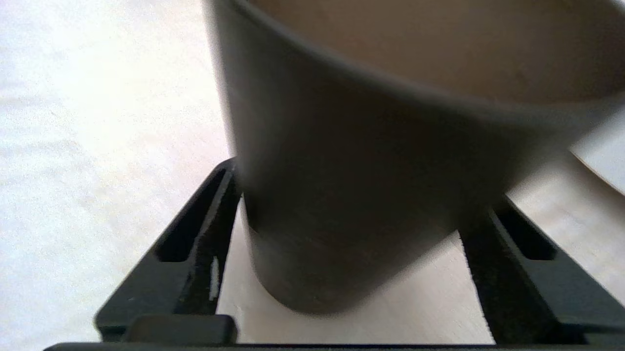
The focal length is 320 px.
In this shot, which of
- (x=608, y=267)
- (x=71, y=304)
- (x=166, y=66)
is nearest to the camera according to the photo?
(x=71, y=304)

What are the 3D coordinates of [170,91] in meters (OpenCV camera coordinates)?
(-0.099, -0.061, 0.217)

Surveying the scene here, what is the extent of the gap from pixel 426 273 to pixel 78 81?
0.808 ft

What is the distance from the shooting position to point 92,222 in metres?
0.150

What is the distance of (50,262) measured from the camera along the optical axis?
13.5cm

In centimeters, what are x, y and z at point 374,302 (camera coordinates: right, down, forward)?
(2.8, 5.7, 14.7)

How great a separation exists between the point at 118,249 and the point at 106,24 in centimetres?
21.2

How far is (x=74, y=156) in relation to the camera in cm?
17.1

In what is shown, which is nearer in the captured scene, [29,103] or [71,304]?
[71,304]

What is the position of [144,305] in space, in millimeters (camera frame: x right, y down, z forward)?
(-43, 31, 79)

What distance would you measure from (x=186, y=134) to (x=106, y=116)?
51 millimetres

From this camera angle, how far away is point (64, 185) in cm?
15.9

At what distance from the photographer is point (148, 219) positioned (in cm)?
15.5

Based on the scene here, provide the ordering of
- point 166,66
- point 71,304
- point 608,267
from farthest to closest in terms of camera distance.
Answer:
point 166,66
point 608,267
point 71,304

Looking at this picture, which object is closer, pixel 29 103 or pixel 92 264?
pixel 92 264

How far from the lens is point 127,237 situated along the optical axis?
148 millimetres

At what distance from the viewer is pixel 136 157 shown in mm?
178

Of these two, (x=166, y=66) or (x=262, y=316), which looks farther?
(x=166, y=66)

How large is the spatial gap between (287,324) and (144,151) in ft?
0.410

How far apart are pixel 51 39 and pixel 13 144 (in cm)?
11.1

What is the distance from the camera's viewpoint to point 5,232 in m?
0.140

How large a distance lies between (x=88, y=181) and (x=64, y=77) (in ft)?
0.318

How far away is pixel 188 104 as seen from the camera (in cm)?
21.2
